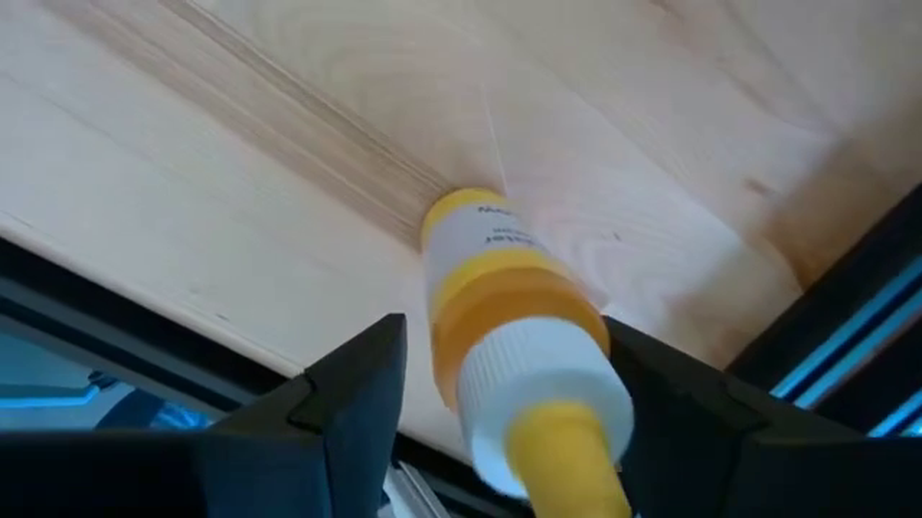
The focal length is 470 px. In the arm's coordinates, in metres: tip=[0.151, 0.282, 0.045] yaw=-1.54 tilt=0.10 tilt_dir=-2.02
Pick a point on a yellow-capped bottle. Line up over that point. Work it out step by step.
Yellow-capped bottle: pixel (512, 338)
Where the gripper would land: (473, 240)
Error right in the picture ≈ -0.004 m
Error up in the picture ≈ 0.018 m, after correcting for the viewing angle (in raw pixels, the point is below the landing spot)
Picture right, in the arm's axes = (cos(yaw), sin(yaw)) = (cos(-1.54), sin(-1.54)) = (0.031, -1.000)
Picture up, in the arm's axes = (-sin(yaw), cos(yaw)) = (1.000, 0.031)
Move = error right × picture right + error up × picture up = -0.004 × (0.031, -1.000) + 0.018 × (1.000, 0.031) = (0.018, 0.005) m
Goal = tip + move = (0.151, 0.282) + (0.018, 0.005) = (0.169, 0.287) m
Distance to move = √(0.018² + 0.005²) = 0.019 m
Lined up before moving (within 0.02 m)? 0.019 < 0.02, so yes
